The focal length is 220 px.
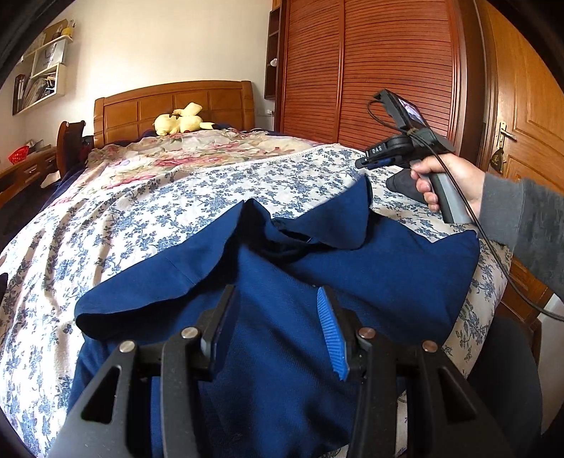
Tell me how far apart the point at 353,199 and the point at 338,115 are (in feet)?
3.296

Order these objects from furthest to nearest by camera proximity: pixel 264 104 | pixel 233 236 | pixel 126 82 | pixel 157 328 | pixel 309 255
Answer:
pixel 264 104
pixel 126 82
pixel 309 255
pixel 233 236
pixel 157 328

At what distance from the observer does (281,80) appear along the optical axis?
148.0 centimetres

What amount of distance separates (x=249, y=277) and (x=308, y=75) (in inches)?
60.38

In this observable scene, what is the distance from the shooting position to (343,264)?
9.86 inches

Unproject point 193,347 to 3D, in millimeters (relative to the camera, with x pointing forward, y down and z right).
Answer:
(66, 43, -32)

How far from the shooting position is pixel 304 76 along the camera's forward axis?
1.276m

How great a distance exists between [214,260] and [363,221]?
221 mm

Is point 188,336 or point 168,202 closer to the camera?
point 188,336

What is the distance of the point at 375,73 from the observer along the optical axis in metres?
0.809

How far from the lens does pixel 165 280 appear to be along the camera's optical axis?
0.651ft

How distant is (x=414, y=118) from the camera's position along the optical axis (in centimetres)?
24.3

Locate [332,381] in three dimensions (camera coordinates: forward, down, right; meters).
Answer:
(0.120, 0.104, 0.035)

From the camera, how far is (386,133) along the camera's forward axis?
2.908 ft

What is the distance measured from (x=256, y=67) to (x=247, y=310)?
7.441 ft

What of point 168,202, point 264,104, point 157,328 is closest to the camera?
point 157,328

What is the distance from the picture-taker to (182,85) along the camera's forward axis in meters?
1.427

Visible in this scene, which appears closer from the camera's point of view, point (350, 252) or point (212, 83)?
point (350, 252)

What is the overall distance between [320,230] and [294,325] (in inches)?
5.56

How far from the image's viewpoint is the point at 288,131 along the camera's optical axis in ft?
5.328

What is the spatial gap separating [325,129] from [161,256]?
128.7cm

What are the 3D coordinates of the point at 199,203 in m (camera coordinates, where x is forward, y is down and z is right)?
(0.485, -0.061, -0.192)

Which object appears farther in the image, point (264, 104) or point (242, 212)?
point (264, 104)
